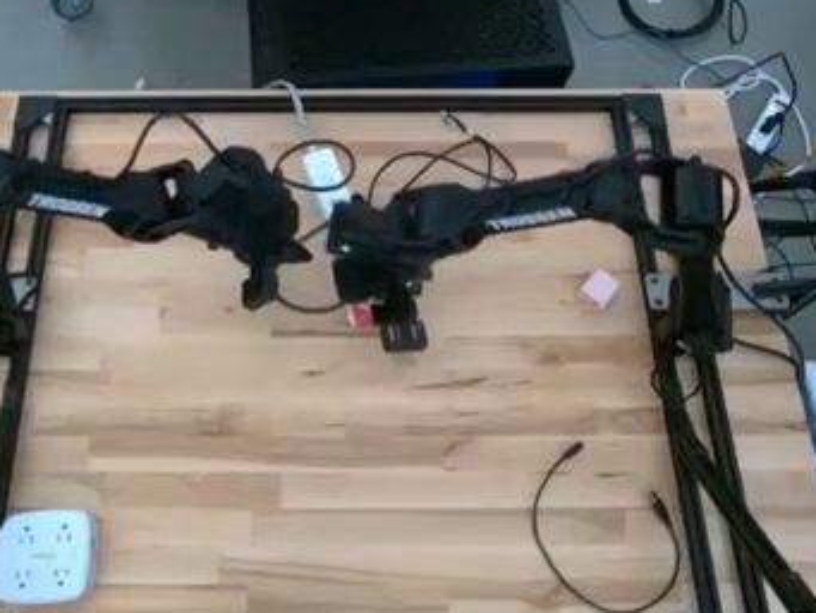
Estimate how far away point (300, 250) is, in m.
1.02
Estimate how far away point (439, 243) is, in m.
0.81
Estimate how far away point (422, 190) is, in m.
0.83
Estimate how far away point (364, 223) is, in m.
0.86
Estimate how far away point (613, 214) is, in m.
0.71
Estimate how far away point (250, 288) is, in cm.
93.1
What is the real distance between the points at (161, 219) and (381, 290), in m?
0.28
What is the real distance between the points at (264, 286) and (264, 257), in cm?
4.9
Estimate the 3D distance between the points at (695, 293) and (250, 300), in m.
0.51
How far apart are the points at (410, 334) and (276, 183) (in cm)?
24.5
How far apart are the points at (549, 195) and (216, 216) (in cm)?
38.8
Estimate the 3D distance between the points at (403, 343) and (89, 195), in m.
0.40
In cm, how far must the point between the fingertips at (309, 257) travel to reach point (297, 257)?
3.2
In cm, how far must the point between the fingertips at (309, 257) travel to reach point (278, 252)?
7.7
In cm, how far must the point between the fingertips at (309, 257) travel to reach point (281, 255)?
7.8
